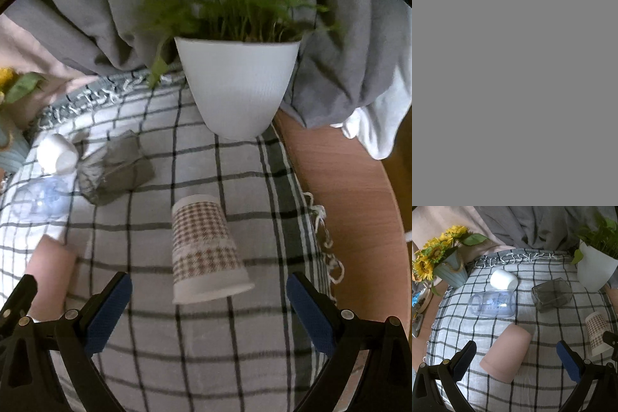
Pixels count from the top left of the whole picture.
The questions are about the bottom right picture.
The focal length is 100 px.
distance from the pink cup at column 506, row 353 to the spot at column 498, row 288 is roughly 0.188 metres
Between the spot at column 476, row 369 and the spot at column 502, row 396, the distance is 0.096 metres.
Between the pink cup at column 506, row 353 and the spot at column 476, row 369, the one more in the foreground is the pink cup at column 506, row 353.
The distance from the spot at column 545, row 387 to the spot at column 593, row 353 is 0.128 metres.
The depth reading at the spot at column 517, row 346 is 0.169 metres.
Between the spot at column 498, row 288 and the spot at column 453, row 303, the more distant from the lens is the spot at column 453, row 303.
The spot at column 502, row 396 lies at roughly 0.157 metres from the camera.
